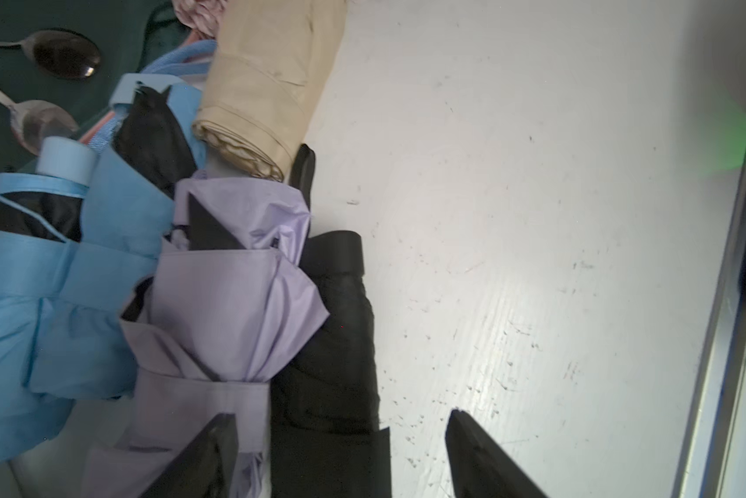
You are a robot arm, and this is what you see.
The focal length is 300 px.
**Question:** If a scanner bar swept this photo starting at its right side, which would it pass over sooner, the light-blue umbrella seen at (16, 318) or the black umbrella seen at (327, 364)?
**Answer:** The black umbrella.

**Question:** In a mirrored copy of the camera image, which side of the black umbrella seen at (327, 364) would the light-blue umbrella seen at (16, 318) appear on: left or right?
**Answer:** Right.

